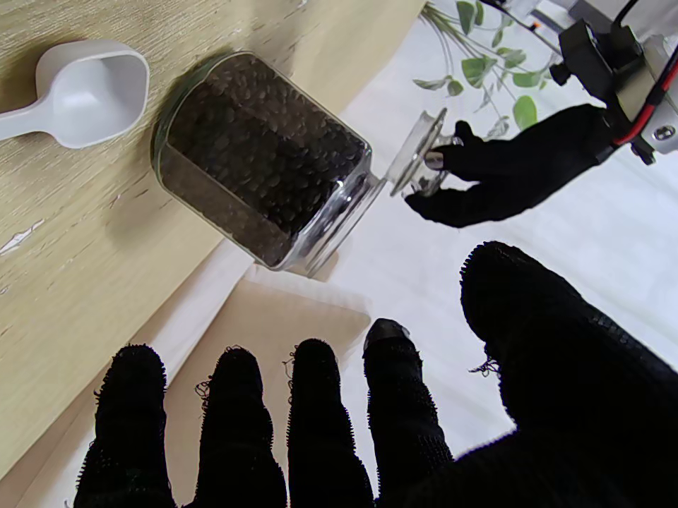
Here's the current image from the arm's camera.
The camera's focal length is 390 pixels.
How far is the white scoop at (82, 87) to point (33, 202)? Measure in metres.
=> ~0.077 metres
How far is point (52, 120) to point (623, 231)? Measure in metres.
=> ~1.096 metres
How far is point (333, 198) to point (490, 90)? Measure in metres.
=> ~0.916 metres
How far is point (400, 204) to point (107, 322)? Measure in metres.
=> ~0.536 metres
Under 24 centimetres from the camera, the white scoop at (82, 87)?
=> yes
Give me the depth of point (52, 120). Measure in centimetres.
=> ~14.2 centimetres
